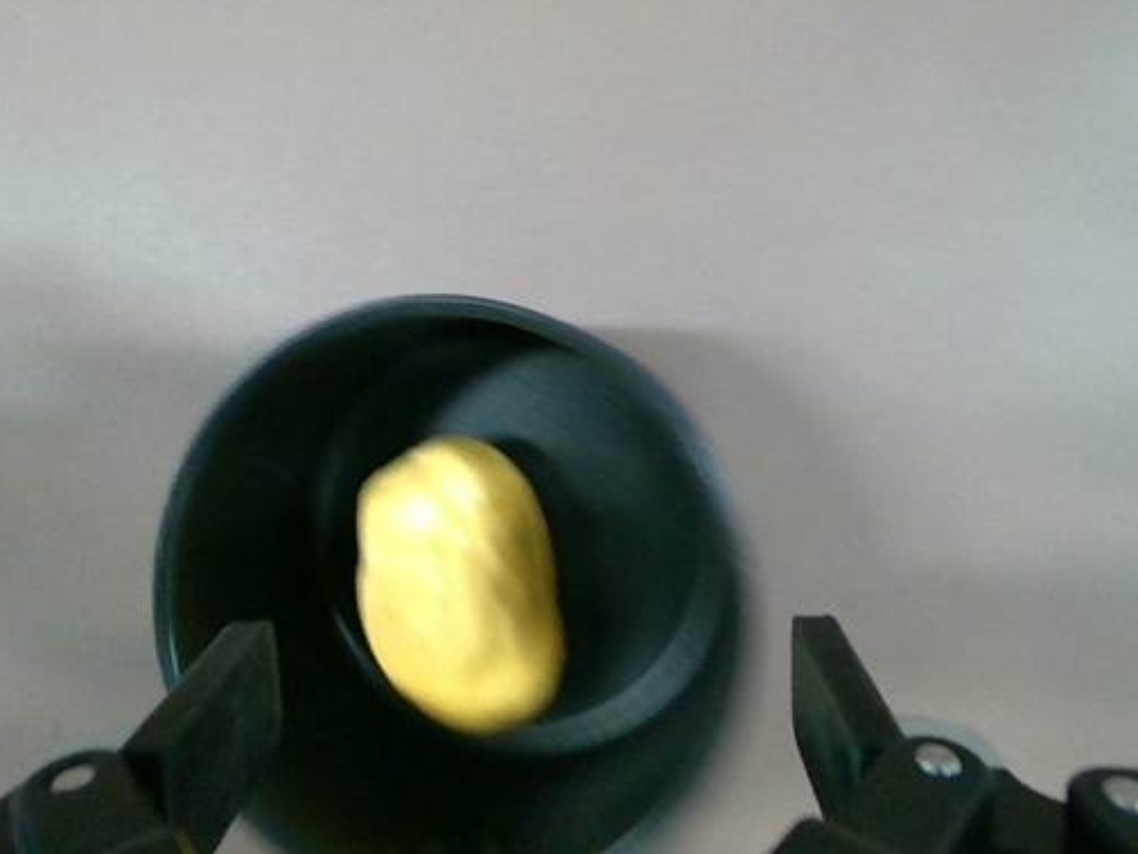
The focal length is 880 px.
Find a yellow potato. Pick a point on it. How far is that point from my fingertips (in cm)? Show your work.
Where the fingertips would meet: at (535, 633), depth ≈ 16.4 cm
Yellow potato: at (454, 561), depth ≈ 26.9 cm
Ahead = object depth − fingertip depth = 26.9 − 16.4 = 10.5 cm
Right of the fingertips ≈ -3.2 cm
Down from the fingertips ≈ 1.6 cm
Total distance = √(ahead² + right² + down²) = √(10.5² + (-3.2)² + 1.6²) = 11.1 cm
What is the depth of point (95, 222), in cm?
35.2
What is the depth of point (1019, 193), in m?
0.293
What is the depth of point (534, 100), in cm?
32.2
